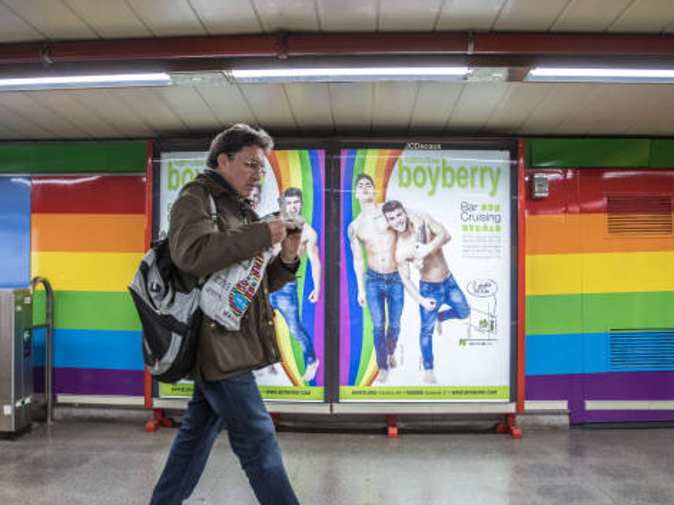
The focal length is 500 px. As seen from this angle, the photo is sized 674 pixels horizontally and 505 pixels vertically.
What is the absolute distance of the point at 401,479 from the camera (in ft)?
10.6

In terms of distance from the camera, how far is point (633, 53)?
2.79 m

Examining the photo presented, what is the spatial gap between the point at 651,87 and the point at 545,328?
2.08 meters

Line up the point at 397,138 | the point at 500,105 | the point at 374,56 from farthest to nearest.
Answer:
the point at 397,138 > the point at 500,105 > the point at 374,56

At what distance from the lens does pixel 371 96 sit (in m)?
3.52

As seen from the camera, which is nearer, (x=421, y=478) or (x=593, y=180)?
(x=421, y=478)

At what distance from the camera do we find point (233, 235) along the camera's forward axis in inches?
71.7

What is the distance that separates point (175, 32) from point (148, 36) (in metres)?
0.17

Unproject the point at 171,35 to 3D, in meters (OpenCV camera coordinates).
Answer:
(-0.92, -1.21, 2.80)

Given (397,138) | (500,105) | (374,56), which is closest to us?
(374,56)

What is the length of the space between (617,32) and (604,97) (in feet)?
2.75

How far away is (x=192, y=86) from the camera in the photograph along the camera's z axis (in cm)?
328

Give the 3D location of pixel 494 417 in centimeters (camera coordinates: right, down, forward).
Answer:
(136, 142, 438)

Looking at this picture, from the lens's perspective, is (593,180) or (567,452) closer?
(567,452)

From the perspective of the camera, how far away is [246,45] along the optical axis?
9.09 ft

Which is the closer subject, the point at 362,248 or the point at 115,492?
the point at 115,492

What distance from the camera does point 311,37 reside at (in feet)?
9.02

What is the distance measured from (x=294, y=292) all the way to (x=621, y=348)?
2.91m

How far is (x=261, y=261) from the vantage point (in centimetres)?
200

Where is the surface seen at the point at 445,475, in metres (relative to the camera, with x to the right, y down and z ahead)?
(0.71, 1.46, 3.31)

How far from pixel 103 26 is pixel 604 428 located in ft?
15.8

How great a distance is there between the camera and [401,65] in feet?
9.30

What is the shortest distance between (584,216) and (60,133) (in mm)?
4671
